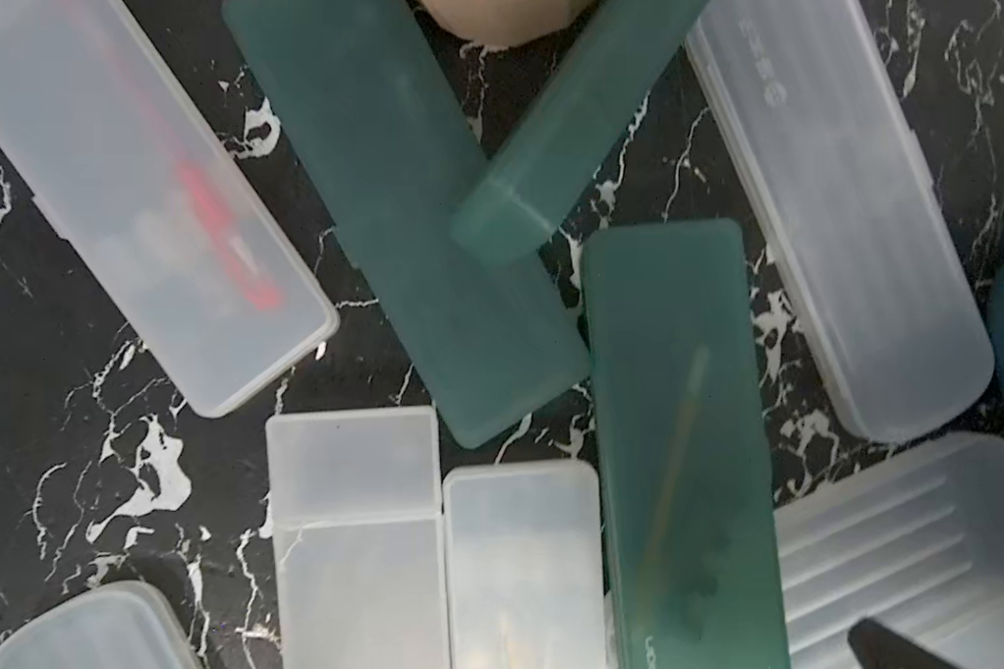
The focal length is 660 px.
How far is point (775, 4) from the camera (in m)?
0.30
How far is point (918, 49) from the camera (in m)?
0.32
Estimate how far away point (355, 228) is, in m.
0.27
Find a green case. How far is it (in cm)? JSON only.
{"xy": [691, 541], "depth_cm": 24.9}
